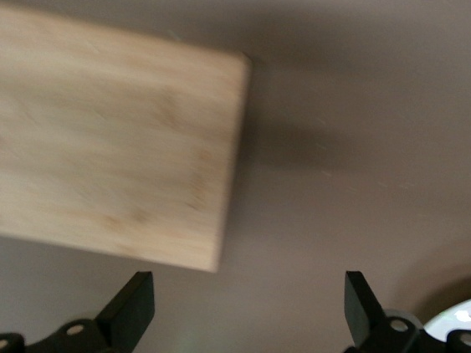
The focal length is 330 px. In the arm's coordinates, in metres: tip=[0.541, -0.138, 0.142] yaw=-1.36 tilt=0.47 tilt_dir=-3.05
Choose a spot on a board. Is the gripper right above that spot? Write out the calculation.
Board: pixel (120, 120)
Spot straight below the gripper: (267, 138)
Error right in the image: about -0.124 m
Error up in the image: about 0.023 m
Image right, in the arm's axes = (cos(yaw), sin(yaw)) = (cos(-1.36), sin(-1.36)) = (0.209, -0.978)
Image up, in the arm's axes = (-sin(yaw), cos(yaw)) = (0.978, 0.209)
Move = error right * image right + error up * image up = -0.124 * (0.209, -0.978) + 0.023 * (0.978, 0.209) = (-0.003, 0.126) m
Goal = tip + move = (0.541, -0.138) + (-0.003, 0.126) = (0.538, -0.012) m
Length of the move = sqrt((-0.003)^2 + 0.126^2) = 0.126 m
Lined up (within 0.02 m)? 0.126 >= 0.02, so no
